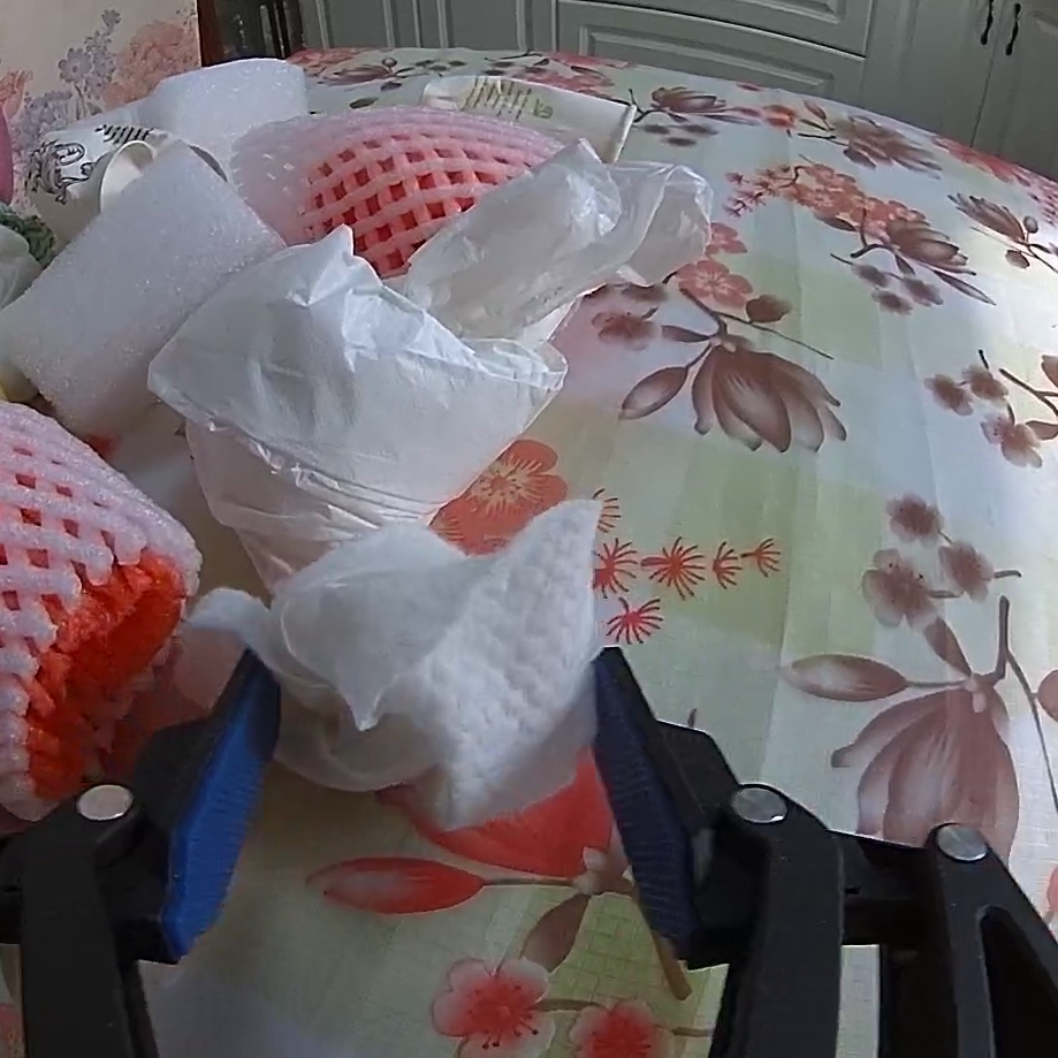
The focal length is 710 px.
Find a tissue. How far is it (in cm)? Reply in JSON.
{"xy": [439, 670], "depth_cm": 9.2}
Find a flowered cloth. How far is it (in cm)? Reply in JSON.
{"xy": [976, 509], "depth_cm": 16.2}
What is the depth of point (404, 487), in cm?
14.7
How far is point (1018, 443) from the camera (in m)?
0.176
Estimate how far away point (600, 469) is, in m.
0.183
